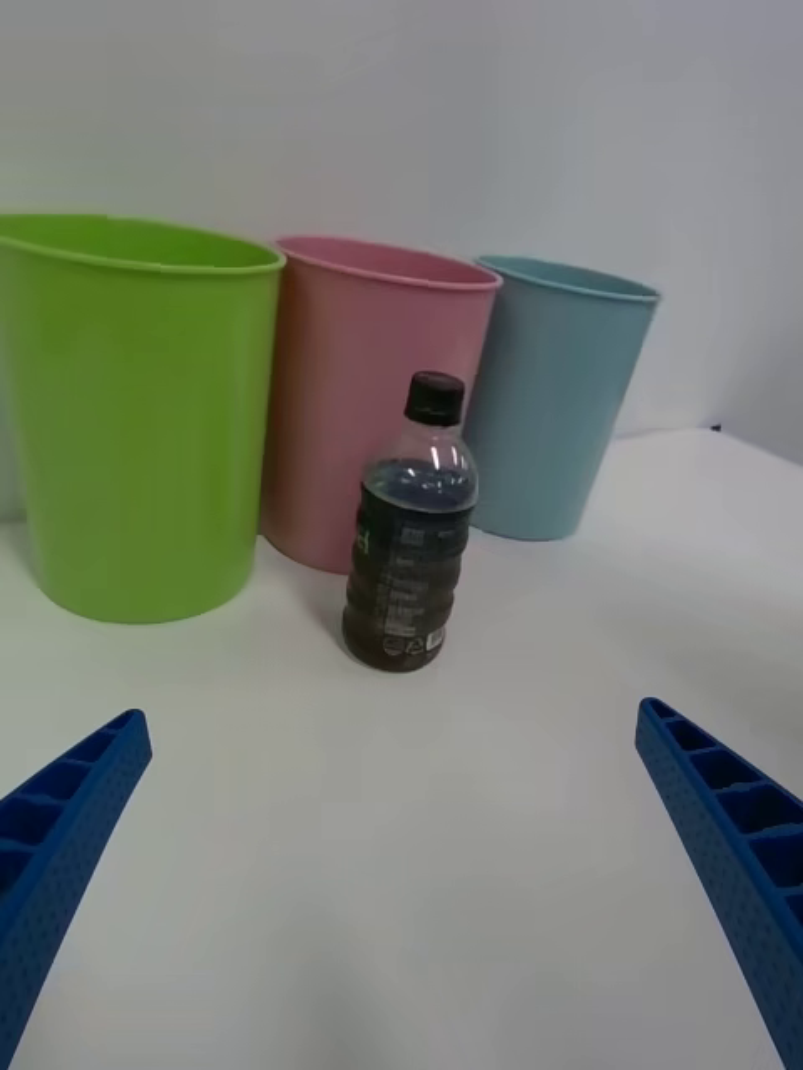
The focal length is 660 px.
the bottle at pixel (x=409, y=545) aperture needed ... 6.4 centimeters
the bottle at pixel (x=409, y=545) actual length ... 18.5 centimeters
